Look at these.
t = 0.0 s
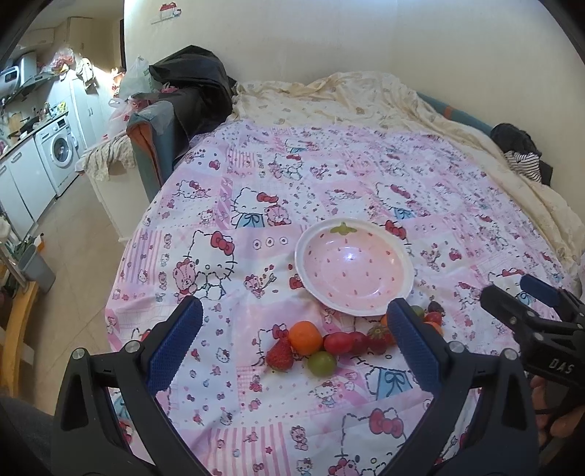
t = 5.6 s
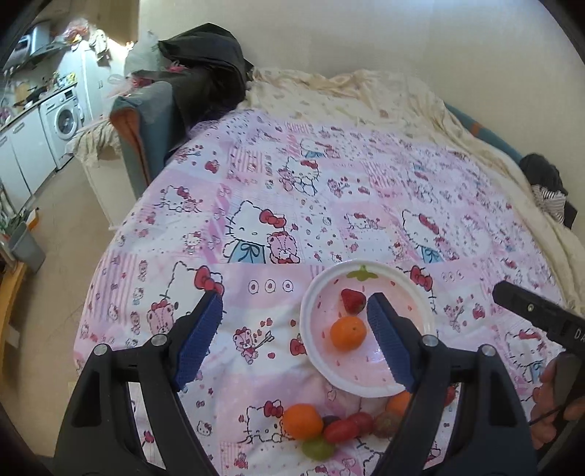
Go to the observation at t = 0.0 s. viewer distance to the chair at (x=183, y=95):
58.1cm
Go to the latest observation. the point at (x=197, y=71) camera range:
63.3cm
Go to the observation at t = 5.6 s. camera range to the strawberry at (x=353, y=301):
27.9cm
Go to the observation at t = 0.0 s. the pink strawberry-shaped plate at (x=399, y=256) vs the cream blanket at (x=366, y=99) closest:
the pink strawberry-shaped plate
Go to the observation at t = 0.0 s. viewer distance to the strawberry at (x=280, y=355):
22.7cm
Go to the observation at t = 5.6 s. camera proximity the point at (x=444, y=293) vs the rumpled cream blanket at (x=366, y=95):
the point at (x=444, y=293)
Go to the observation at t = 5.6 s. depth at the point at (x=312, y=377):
21.6cm
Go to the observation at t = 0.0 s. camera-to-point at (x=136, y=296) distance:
26.3cm
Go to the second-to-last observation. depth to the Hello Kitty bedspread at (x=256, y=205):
43.8cm
